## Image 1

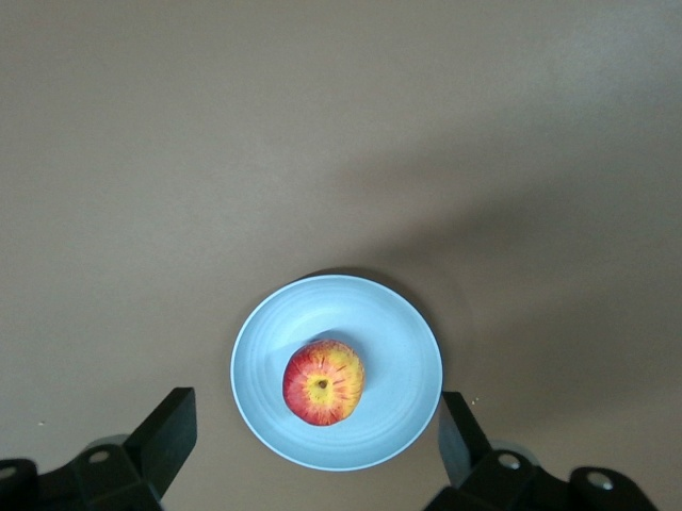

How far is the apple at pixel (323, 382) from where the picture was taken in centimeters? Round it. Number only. 35
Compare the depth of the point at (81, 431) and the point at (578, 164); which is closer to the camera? point at (578, 164)
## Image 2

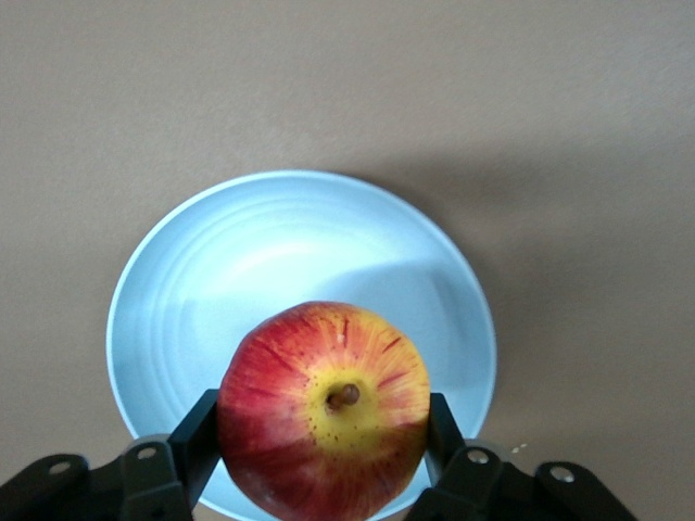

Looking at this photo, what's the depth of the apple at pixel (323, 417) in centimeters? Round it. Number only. 12
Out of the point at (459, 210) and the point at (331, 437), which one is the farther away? point at (459, 210)
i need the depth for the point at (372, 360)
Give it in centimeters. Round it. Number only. 13
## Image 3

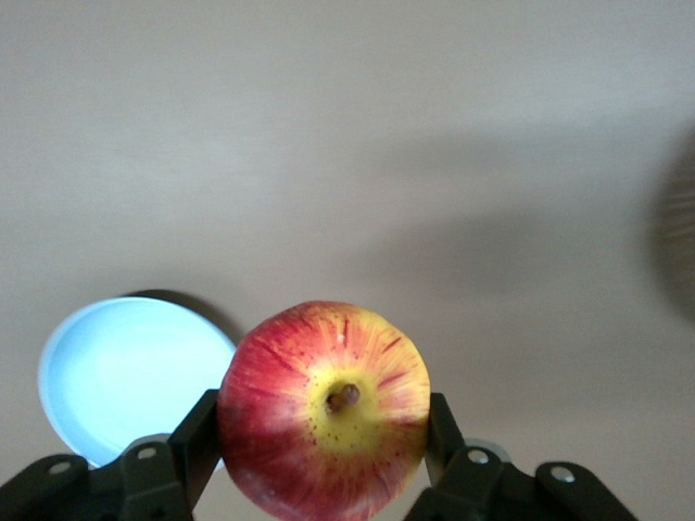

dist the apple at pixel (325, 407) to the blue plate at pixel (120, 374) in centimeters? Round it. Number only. 37
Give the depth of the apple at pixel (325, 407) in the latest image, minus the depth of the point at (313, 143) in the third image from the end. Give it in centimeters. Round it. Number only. -25
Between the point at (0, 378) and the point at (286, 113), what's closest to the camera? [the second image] point at (286, 113)
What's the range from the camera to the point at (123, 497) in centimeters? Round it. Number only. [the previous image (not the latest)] 9
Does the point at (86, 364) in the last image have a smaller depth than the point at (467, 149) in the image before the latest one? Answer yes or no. No.
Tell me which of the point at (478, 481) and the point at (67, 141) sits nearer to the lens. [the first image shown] point at (478, 481)
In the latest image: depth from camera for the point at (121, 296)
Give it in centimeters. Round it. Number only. 40
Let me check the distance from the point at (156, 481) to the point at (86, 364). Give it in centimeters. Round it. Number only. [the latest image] 38
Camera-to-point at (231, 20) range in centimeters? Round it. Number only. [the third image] 35
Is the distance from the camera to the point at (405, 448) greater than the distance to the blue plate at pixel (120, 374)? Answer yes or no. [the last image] No.
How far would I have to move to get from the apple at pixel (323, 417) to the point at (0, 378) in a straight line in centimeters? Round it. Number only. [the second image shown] 24
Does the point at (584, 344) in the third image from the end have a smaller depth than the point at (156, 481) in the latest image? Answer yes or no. No.
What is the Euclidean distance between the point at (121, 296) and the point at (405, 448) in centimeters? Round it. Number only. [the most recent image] 36
